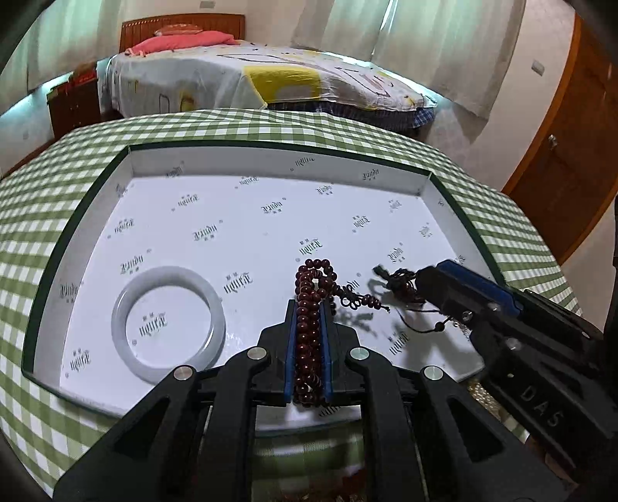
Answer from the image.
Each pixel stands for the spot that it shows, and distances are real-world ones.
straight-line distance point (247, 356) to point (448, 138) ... 69 inches.
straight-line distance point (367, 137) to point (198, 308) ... 17 inches.
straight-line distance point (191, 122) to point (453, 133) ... 63 inches.
